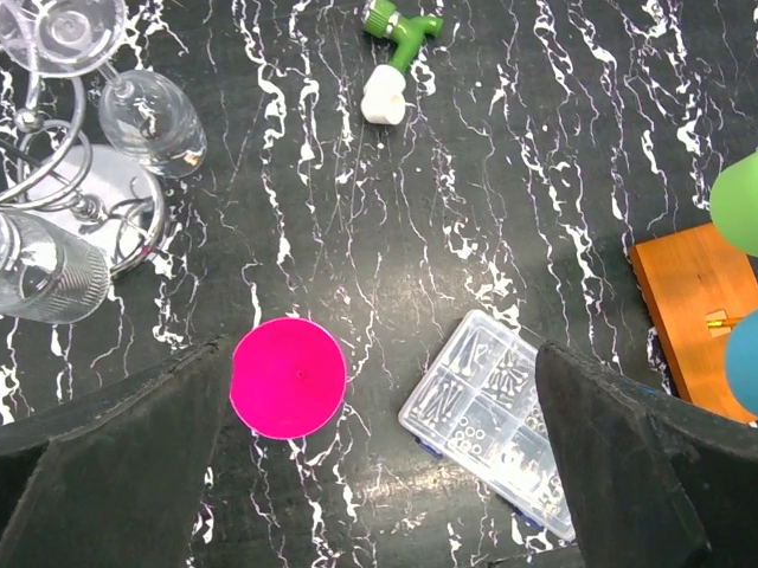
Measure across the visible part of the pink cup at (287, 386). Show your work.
True size ≈ 8.4 cm
Endpoints: (283, 440), (294, 318)
Apparent size = √((294 - 283)² + (440 - 318)²) = 122 px
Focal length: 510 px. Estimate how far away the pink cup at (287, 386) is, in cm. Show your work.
Depth = focal length · true size / apparent size = 510 · 8.4 / 122 = 35.1 cm
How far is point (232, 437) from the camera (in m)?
0.504
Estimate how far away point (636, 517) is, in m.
0.091
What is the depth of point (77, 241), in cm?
35.3
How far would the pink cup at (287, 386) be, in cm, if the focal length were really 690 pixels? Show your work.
Depth = focal length · true size / apparent size = 690 · 8.4 / 122 = 47.5 cm
